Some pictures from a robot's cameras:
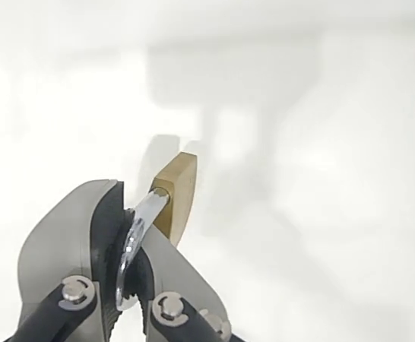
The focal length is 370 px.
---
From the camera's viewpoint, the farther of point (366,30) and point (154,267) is point (366,30).
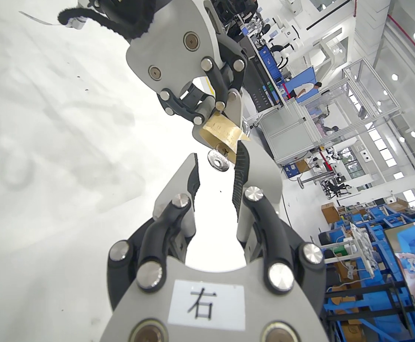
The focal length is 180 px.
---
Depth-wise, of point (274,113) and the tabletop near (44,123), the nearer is the tabletop near (44,123).
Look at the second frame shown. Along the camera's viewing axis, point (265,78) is 274.6 centimetres out.
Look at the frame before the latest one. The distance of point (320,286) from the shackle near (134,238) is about 12.3 centimetres.
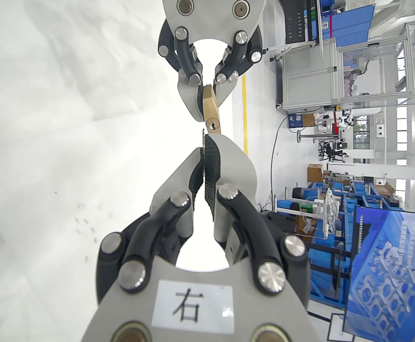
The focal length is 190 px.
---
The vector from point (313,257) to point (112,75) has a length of 295.3 centimetres.
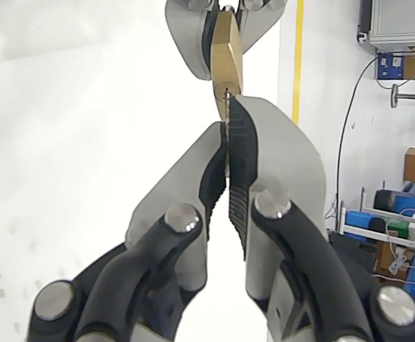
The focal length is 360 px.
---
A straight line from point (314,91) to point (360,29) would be 107.2 centimetres long.
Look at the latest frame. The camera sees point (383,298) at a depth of 7.8 centimetres.
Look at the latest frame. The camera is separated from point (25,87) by 22.4 centimetres.
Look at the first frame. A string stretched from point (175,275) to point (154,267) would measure 0.6 centimetres.
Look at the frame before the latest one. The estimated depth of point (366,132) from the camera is 591.4 centimetres.
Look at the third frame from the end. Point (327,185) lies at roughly 634.2 centimetres from the camera.
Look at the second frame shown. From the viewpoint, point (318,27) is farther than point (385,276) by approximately 213.6 centimetres.
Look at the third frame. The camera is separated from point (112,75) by 23.1 centimetres.
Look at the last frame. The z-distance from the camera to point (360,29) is 294.5 centimetres.
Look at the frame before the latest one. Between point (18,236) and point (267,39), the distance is 338.5 centimetres.
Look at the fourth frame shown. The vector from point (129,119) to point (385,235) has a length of 301.2 centimetres.
